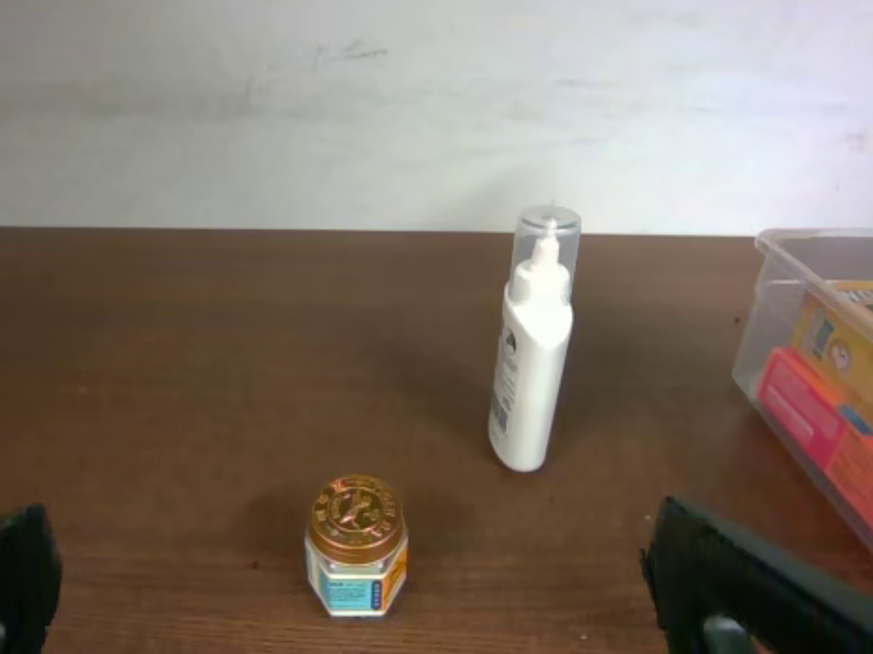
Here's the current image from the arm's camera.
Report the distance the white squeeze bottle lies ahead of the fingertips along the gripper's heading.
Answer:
About 7.7 inches.
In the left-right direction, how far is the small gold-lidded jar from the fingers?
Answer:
0.1 inches left.
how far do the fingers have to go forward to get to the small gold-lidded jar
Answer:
About 4.4 inches.
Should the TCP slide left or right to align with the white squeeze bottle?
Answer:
Right.
